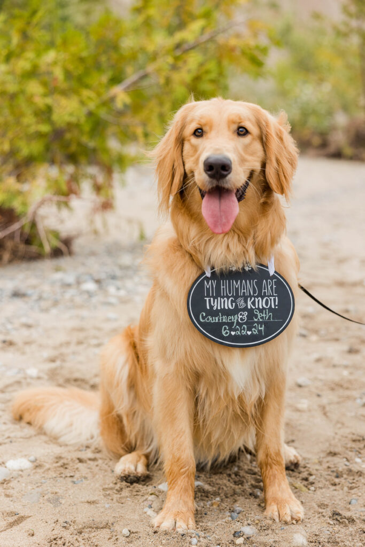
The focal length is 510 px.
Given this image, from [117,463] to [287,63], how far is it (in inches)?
1087

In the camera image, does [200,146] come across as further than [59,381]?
No

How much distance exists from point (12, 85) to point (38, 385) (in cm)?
417

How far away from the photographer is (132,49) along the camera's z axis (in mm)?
6918

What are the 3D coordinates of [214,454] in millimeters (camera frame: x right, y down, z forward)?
(172, 976, 2770)

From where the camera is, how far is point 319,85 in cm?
2328

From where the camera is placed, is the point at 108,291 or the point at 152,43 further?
the point at 152,43

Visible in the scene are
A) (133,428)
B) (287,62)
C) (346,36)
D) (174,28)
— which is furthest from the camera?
(287,62)

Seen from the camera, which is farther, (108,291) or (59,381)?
(108,291)

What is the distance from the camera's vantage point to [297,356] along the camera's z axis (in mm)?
4164

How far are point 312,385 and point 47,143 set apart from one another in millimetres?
4966

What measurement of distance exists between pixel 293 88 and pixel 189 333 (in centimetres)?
2347

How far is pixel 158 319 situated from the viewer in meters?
2.49

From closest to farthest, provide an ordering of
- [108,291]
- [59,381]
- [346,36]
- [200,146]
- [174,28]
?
[200,146] → [59,381] → [108,291] → [174,28] → [346,36]

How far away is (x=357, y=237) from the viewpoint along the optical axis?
8039 mm

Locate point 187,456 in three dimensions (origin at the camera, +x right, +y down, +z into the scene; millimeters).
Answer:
(25, 871, 2449)

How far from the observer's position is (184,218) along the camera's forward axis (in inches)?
99.4

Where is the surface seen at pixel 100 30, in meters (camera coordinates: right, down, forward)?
(-1.07, -3.15, 6.67)

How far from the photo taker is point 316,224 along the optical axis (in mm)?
9188

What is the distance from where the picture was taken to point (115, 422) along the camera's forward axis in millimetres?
2949

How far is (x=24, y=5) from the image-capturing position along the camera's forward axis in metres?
12.2

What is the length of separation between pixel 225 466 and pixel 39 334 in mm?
2164

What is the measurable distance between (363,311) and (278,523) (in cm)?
309
